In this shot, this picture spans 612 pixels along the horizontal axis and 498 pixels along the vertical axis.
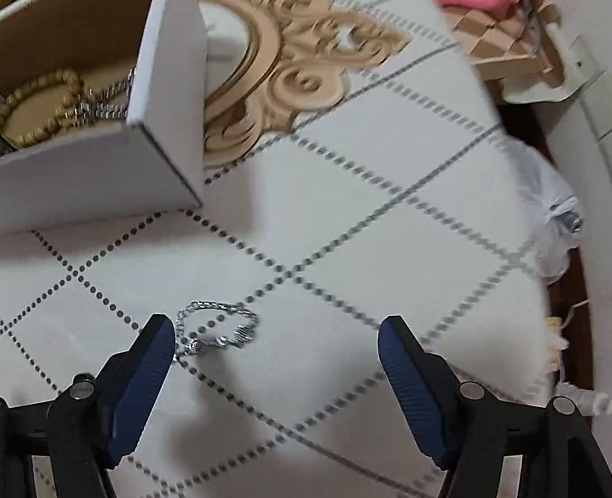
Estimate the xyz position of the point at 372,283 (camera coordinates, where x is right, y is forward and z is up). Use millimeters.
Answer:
(28, 143, -15)

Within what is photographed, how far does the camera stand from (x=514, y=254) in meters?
0.145

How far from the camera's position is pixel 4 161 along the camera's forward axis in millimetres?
81

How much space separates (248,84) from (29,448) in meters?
0.182

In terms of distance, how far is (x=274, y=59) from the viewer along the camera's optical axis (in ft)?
0.562

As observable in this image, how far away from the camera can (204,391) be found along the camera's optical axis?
0.132 metres

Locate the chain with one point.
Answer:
(216,326)

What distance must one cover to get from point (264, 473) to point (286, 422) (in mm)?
27

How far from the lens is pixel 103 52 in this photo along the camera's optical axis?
0.164 m

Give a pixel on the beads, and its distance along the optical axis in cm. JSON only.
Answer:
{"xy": [40, 104], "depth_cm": 16.6}

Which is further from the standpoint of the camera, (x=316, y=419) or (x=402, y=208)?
(x=402, y=208)

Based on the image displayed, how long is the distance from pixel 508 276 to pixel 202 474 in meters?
0.164

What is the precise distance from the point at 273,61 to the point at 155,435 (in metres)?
0.198

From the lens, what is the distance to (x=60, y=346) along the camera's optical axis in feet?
0.439

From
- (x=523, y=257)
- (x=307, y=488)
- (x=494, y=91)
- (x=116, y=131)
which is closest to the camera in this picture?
(x=116, y=131)

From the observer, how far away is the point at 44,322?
0.136 meters

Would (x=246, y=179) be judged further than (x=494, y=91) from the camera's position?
No

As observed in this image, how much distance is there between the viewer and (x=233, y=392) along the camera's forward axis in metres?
0.132

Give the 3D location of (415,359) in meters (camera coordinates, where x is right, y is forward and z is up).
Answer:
(0.029, 0.085, -0.029)
